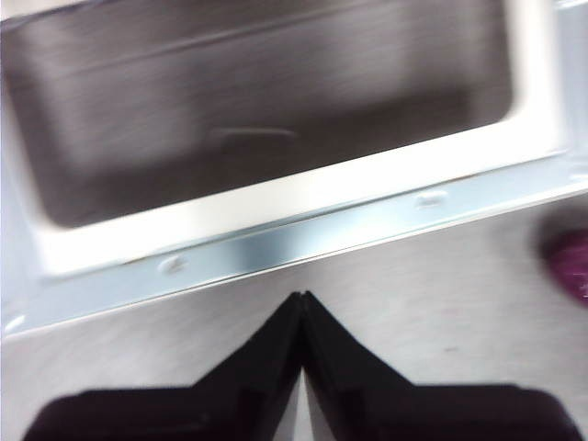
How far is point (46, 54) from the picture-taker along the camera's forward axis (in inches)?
8.52

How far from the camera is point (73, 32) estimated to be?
0.21m

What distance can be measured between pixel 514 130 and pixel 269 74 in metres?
0.13

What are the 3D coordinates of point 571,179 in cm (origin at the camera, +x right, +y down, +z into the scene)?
(13.1, -2.0, 20.3)

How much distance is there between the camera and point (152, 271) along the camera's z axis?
0.20 meters

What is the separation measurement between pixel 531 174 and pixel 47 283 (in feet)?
0.77

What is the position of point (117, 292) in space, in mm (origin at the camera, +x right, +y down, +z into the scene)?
(-86, 34, 197)

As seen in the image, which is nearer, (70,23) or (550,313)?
(70,23)

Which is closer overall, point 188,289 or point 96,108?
point 188,289

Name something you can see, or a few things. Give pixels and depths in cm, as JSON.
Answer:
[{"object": "open door", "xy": [276, 111], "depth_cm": 23.0}]

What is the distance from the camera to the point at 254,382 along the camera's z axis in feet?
0.26

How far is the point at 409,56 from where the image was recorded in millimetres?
228

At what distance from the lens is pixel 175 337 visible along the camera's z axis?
0.26m

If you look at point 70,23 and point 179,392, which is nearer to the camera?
point 179,392

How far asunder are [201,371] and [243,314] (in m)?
0.05

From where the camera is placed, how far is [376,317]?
26.3cm

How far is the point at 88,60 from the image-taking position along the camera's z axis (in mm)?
218

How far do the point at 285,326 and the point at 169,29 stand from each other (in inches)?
7.12
